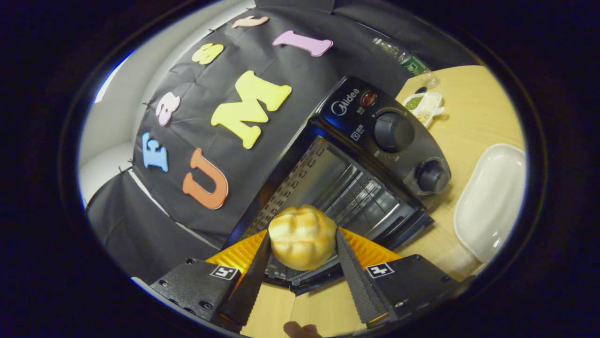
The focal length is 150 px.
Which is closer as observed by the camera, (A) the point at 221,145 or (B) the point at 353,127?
(B) the point at 353,127

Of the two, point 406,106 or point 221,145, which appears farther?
point 221,145

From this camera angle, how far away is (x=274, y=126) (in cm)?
58.9

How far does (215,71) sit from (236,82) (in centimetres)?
19.4

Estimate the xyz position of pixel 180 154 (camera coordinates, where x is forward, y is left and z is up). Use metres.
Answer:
(0.647, 0.696, 0.116)

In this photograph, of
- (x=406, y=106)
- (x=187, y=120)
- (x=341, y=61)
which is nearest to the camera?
(x=406, y=106)

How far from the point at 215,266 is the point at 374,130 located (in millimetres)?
158

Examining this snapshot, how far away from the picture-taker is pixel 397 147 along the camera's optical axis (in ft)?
0.348

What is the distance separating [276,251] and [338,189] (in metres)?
0.245

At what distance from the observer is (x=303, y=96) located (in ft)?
1.782

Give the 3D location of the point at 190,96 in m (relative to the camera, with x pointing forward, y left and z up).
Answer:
(0.554, 0.624, 0.484)

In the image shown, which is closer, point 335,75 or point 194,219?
point 335,75

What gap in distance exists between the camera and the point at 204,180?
67.9cm

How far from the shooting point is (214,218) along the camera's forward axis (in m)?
0.737

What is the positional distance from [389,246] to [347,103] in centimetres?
19.9

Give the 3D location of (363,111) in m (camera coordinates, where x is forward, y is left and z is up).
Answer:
(0.104, -0.049, 0.055)

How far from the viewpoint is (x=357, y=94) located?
0.100m

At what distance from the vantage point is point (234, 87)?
1.818 ft

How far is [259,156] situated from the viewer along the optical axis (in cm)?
63.0

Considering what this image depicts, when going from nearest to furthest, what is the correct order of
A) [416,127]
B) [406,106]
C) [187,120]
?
[416,127], [406,106], [187,120]

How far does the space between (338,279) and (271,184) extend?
208 mm

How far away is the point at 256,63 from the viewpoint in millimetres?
513

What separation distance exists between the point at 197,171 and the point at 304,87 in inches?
27.97
